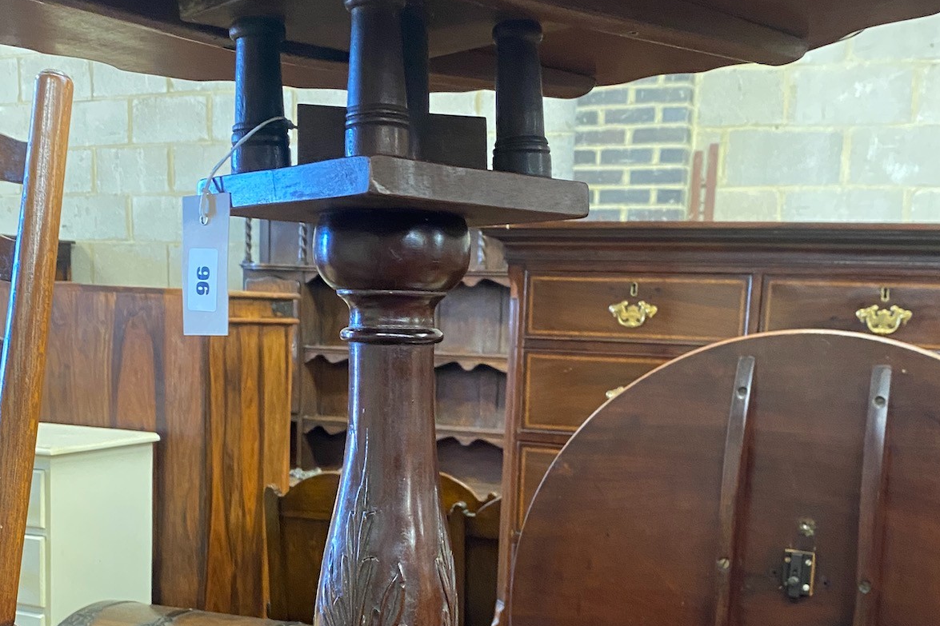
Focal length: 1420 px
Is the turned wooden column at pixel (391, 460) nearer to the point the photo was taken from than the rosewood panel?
Yes.
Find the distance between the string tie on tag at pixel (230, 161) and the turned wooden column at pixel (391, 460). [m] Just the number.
0.21
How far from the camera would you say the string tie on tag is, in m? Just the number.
0.83
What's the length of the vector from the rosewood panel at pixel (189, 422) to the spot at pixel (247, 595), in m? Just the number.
0.33
